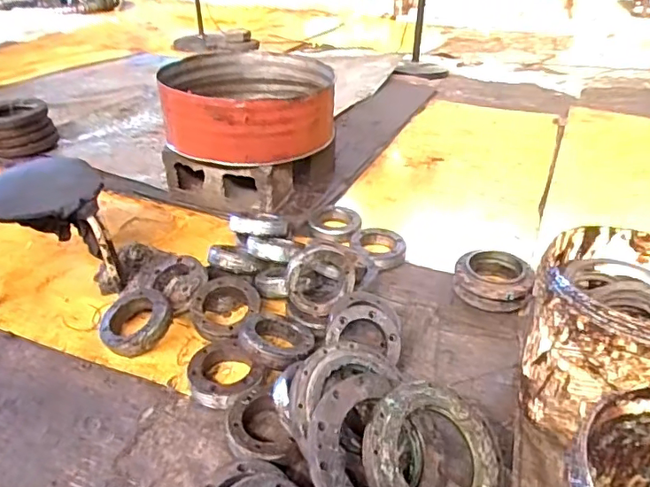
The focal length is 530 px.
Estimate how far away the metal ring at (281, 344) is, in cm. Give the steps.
Edge pixels: (242, 324), (306, 357)
Real span ≈ 16.0 cm
Span in the image = √((306 − 242)² + (357 − 324)²) = 72 px
Depth = focal length × real span / span in the image = 530 × 16.0 / 72 = 117.8 cm
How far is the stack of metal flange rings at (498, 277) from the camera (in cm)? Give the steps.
Edge pixels: (453, 280), (533, 280)
Real span ≈ 20.7 cm
Span in the image = 533 − 453 = 80 px
Depth = focal length × real span / span in the image = 530 × 20.7 / 80 = 137.1 cm
